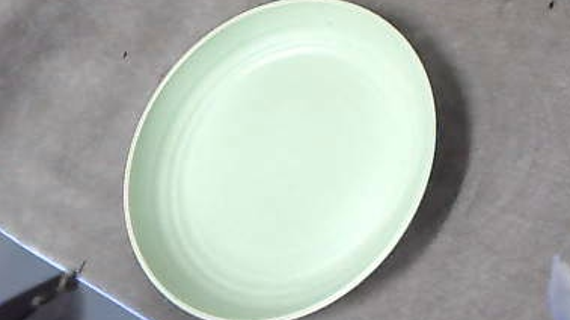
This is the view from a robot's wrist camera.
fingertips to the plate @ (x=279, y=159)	10.8in
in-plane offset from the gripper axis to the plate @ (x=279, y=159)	left by 1.0in / down by 3.0in
